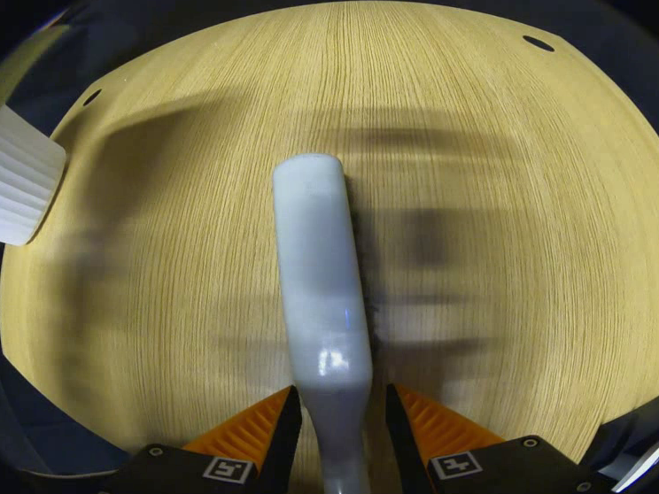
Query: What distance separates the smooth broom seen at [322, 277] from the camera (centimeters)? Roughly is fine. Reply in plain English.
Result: Measured from the camera, the smooth broom seen at [322, 277] is 12 centimeters away.
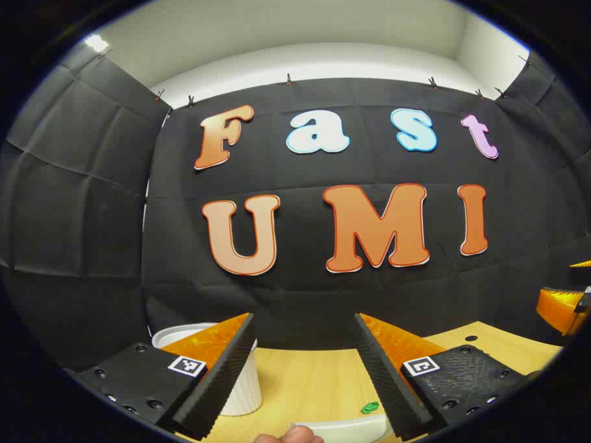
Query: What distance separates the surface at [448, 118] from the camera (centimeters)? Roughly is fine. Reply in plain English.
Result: Measured from the camera, the surface at [448, 118] is 59 centimeters away.
